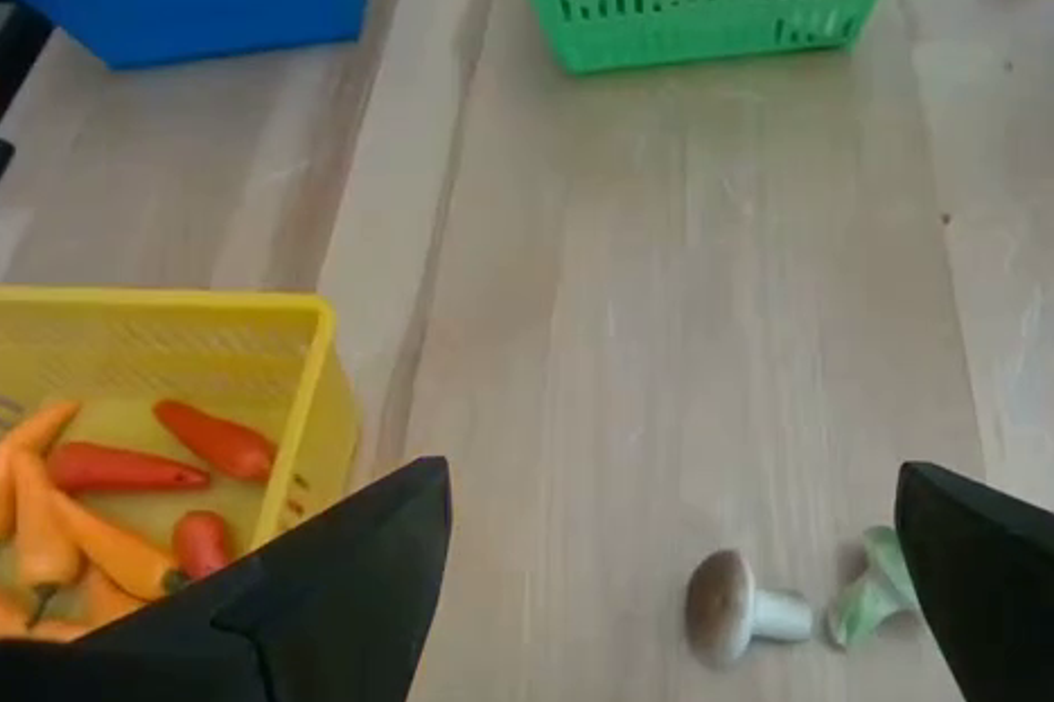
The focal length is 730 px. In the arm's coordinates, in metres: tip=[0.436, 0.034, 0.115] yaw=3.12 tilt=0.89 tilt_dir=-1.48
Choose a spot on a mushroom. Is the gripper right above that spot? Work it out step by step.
Mushroom: pixel (739, 603)
Spot straight below the gripper: (697, 620)
Error right in the picture ≈ 0.011 m
Error up in the picture ≈ 0.003 m
Picture right, in the arm's axes = (cos(yaw), sin(yaw)) = (cos(3.12), sin(3.12)) = (-1.000, 0.022)
Picture up, in the arm's axes = (-sin(yaw), cos(yaw)) = (-0.022, -1.000)
Move = error right × picture right + error up × picture up = 0.011 × (-1.000, 0.022) + 0.003 × (-0.022, -1.000) = (-0.011, -0.003) m
New position = tip + move = (0.436, 0.034) + (-0.011, -0.003) = (0.425, 0.031) m
Length of the move = √((-0.011)² + (-0.003)²) = 0.011 m
Lined up (within 0.02 m)? 0.011 < 0.02, so yes
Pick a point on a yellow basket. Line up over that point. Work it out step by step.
Yellow basket: pixel (111, 344)
Spot straight below the gripper: (697, 620)
Error right in the picture ≈ -0.182 m
Error up in the picture ≈ 0.084 m
Picture right, in the arm's axes = (cos(yaw), sin(yaw)) = (cos(3.12), sin(3.12)) = (-1.000, 0.022)
Picture up, in the arm's axes = (-sin(yaw), cos(yaw)) = (-0.022, -1.000)
Move = error right × picture right + error up × picture up = -0.182 × (-1.000, 0.022) + 0.084 × (-0.022, -1.000) = (0.180, -0.088) m
New position = tip + move = (0.436, 0.034) + (0.180, -0.088) = (0.616, -0.054) m
Length of the move = √(0.180² + (-0.088)²) = 0.200 m
Already lined up (within 0.02 m)? 0.200 ≥ 0.02, so no
